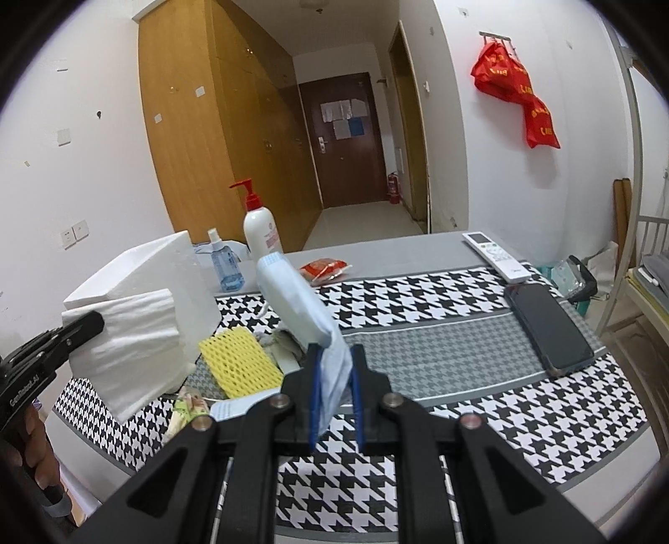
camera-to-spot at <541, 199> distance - 106.7 centimetres.
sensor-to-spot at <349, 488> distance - 15.7 centimetres.
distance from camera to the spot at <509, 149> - 97.0 centimetres.
